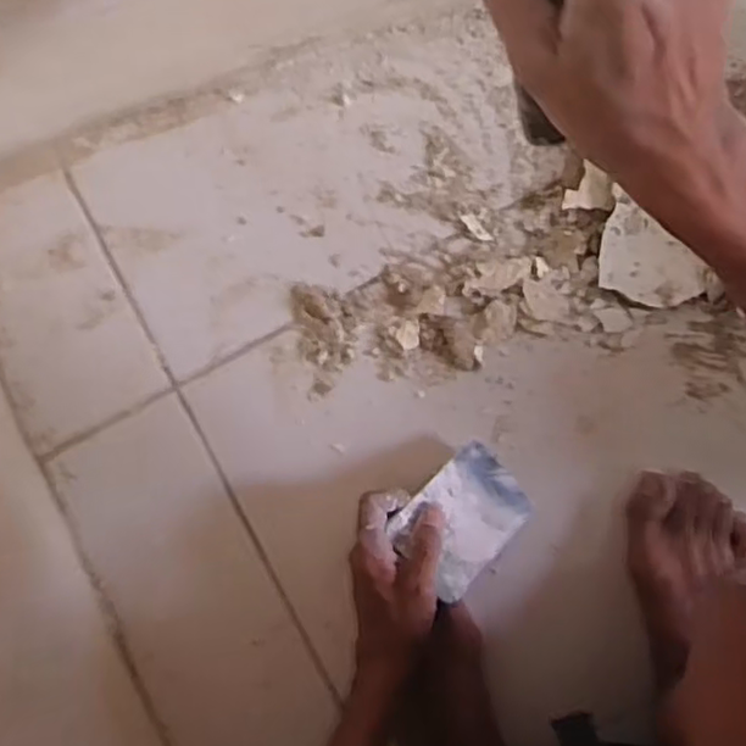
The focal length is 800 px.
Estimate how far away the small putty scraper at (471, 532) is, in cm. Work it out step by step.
Opposite edges: (397, 553), (495, 457)
Actual size ≈ 10.5 cm
Size in the image = √((495 - 397)² + (553 - 457)²) = 137 px
Depth = focal length · actual size / size in the image = 800 · 10.5 / 137 = 61.3 cm
